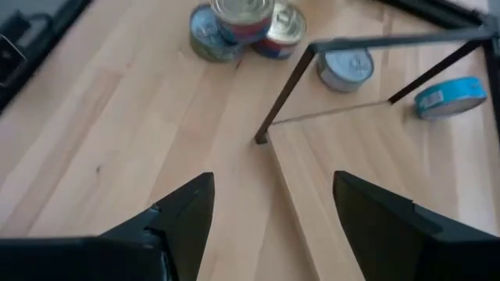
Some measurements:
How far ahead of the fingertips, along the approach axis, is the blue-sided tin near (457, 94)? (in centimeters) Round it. Roughly 27cm.
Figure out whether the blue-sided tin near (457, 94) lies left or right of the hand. Right.
